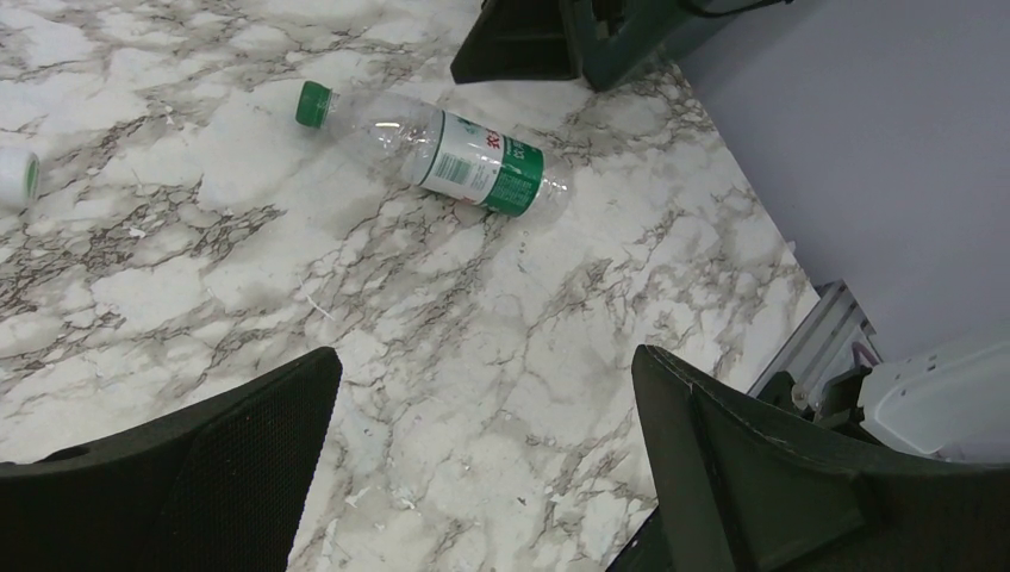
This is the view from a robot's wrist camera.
- Is the claim 'the green cap near x=313, y=100 is not on the right side of the photo' correct?
- yes
- Does the left side of the frame lie nearer to the green cap near x=313, y=100 than the right side does?
- yes
